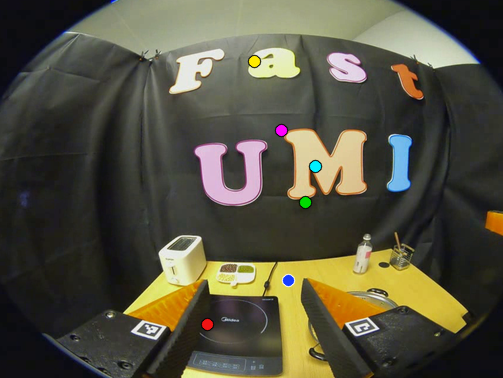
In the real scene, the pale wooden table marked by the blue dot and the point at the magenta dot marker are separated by 26 inches, point to point.
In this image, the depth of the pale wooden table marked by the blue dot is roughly 24 inches.
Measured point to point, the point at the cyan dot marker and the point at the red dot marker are 27 inches apart.
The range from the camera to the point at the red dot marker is 14 inches.
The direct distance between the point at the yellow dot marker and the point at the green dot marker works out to 30 inches.
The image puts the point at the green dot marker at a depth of 29 inches.
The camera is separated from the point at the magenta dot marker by 28 inches.
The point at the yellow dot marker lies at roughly 28 inches from the camera.
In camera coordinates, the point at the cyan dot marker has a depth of 27 inches.
